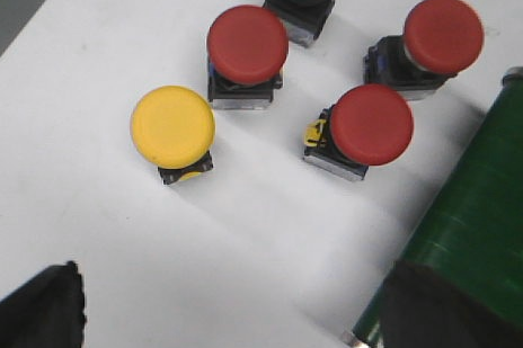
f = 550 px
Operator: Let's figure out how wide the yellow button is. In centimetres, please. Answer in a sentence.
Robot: I'd say 3.7 cm.
